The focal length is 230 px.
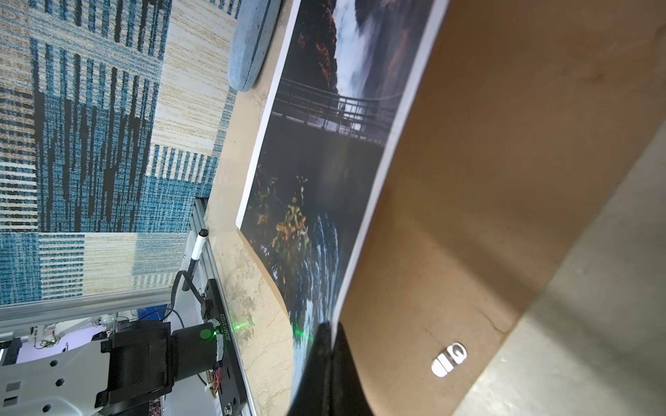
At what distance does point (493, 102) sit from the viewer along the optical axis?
0.386 ft

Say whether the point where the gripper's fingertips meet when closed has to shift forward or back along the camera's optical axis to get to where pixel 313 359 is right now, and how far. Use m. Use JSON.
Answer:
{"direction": "back", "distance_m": 0.021}

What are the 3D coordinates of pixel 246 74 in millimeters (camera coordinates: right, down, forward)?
(-114, -168, 320)

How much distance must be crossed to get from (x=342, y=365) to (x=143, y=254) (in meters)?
0.685

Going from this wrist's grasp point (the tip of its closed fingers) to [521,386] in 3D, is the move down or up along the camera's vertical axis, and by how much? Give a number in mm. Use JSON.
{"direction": "down", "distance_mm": 25}

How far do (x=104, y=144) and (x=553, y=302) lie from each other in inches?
23.95

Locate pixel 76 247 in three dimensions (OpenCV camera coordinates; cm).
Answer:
(-52.8, 8.2, 48.5)

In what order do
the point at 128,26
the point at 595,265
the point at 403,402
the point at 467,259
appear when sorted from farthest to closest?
1. the point at 128,26
2. the point at 403,402
3. the point at 467,259
4. the point at 595,265

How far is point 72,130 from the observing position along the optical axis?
0.387 m

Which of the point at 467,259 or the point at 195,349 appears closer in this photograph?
the point at 467,259

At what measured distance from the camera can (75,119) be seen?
38.1cm

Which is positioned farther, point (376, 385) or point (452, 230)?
point (376, 385)

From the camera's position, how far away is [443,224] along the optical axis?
0.432 feet

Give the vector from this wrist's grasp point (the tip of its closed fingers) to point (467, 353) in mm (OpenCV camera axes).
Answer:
(72, 21, 25)

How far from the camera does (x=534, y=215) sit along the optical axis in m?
0.103

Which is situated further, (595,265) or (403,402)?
(403,402)

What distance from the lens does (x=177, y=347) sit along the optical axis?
0.319 metres

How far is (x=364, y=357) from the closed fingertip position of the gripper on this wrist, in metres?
0.091

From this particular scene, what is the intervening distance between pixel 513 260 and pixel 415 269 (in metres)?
0.049

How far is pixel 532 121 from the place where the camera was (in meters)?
0.106

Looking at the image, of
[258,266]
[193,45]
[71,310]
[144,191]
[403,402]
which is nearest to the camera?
[403,402]

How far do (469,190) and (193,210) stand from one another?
601 millimetres

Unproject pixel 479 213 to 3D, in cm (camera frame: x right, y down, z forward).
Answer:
(7.7, 0.4, 11.9)

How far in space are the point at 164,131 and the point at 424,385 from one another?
54.6 cm

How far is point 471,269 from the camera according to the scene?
12.0 cm

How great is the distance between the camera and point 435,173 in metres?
0.136

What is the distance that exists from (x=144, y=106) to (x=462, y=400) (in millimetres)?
562
